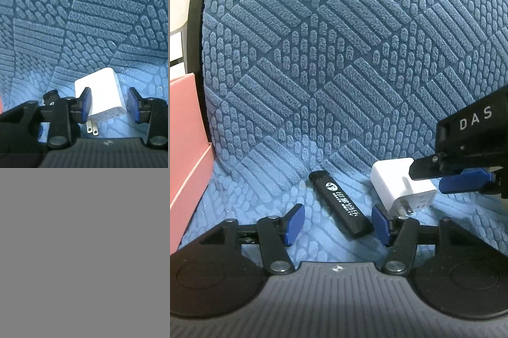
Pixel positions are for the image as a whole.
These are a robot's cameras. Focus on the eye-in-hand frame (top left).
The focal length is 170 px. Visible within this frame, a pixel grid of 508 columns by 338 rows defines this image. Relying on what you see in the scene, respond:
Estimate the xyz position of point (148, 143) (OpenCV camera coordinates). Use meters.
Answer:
(0.023, 0.024, 0.059)

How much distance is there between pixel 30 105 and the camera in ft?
0.30

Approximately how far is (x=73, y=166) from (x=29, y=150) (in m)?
0.02

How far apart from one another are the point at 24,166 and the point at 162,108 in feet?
0.23

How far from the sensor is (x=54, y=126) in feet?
0.24

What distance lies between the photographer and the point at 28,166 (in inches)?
1.96

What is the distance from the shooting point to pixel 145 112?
0.10 m

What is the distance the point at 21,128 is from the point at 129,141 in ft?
0.15

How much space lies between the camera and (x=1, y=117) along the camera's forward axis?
7.7 cm

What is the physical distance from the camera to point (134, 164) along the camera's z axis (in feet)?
0.16

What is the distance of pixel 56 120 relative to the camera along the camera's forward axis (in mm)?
79

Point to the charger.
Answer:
[104, 96]

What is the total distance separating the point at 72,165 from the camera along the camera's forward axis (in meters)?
0.05

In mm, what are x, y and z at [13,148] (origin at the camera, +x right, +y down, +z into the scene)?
(-26, 25, 57)

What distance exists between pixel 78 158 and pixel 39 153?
14 mm
